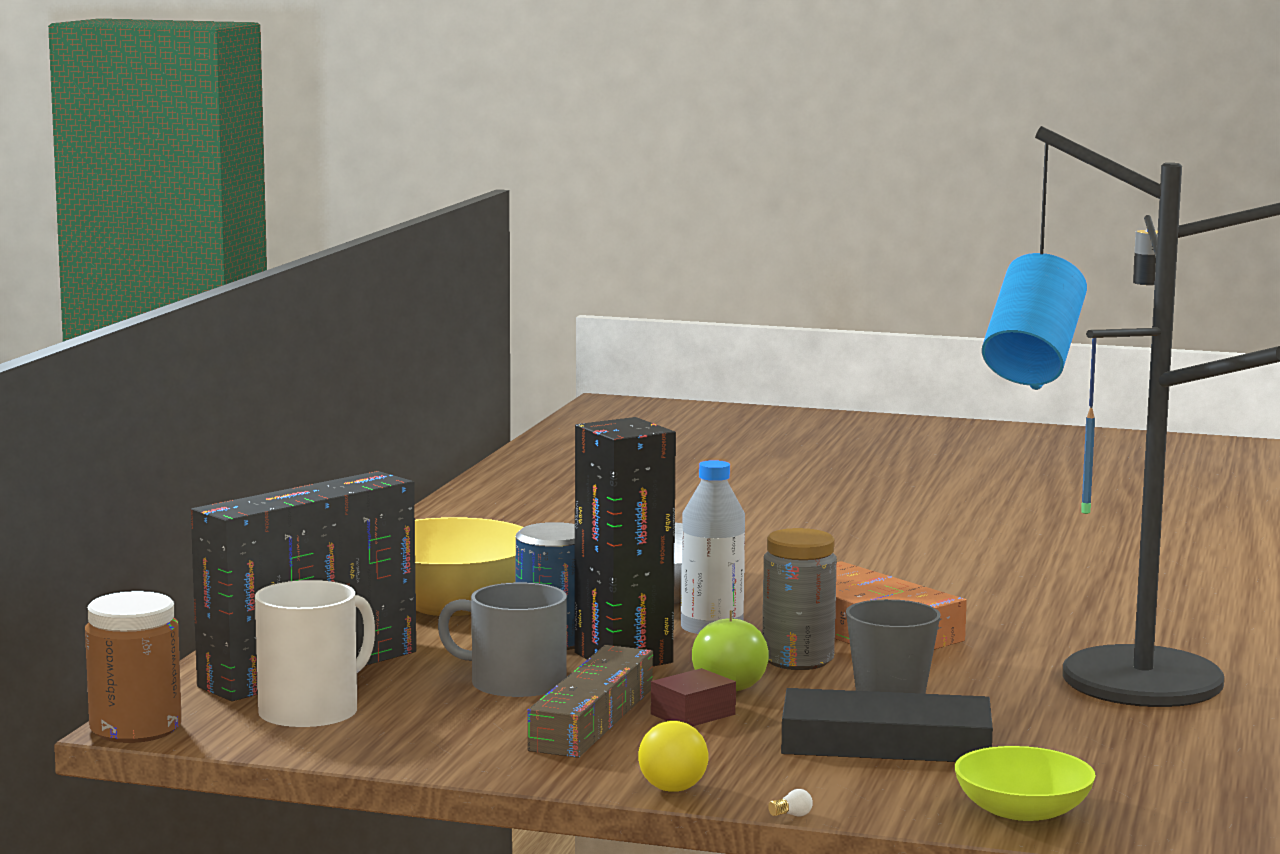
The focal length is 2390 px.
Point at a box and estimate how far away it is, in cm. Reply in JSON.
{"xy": [589, 701], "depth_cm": 203.6}
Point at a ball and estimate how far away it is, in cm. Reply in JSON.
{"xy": [673, 756], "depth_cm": 190.7}
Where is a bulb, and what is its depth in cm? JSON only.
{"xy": [792, 804], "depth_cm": 187.5}
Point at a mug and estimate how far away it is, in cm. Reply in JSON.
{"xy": [513, 638], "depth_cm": 214.9}
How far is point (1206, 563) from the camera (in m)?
2.609
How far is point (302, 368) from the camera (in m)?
2.781
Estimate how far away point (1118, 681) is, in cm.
217.3
